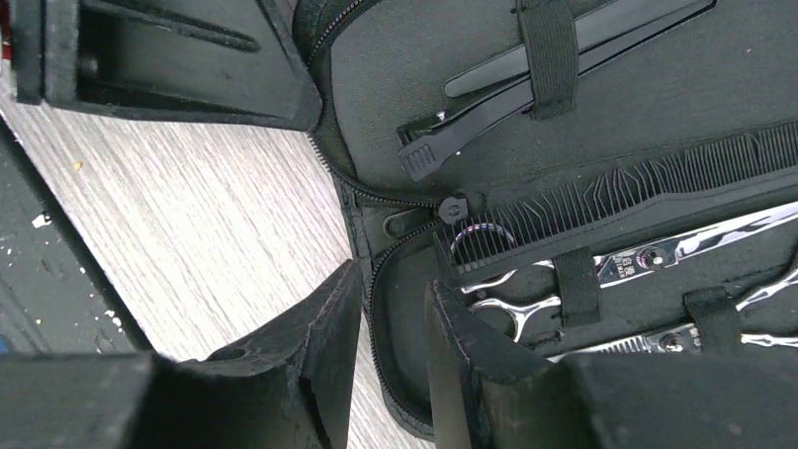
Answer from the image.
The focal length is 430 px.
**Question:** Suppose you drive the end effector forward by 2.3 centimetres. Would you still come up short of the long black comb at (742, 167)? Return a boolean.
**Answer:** true

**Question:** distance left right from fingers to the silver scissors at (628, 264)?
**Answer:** 9.4 centimetres to the right to line up with the silver scissors at (628, 264).

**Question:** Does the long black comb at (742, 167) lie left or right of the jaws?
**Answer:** Right!

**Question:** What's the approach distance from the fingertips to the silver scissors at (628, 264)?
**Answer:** Looks like 1.6 centimetres.

